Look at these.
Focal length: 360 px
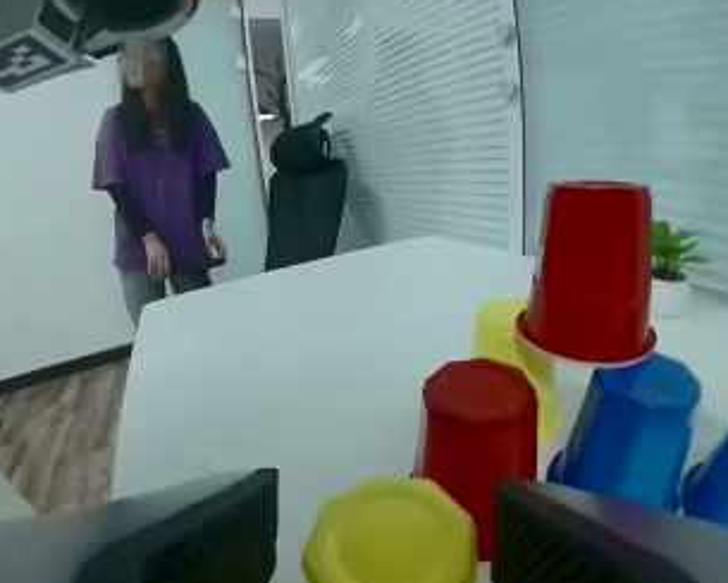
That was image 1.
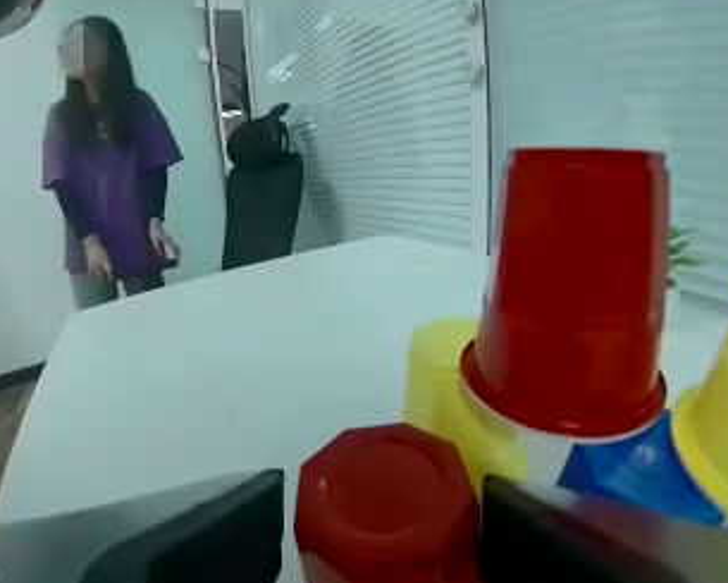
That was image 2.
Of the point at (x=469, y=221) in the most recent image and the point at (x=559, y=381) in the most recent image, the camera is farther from the point at (x=469, y=221) in the most recent image.
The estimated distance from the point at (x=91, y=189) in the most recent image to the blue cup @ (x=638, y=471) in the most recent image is 1.34 m.
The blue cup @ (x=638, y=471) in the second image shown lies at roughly 0.07 m from the camera.
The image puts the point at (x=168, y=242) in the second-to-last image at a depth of 1.17 m.
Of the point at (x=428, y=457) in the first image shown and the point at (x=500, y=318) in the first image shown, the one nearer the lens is the point at (x=428, y=457) in the first image shown.
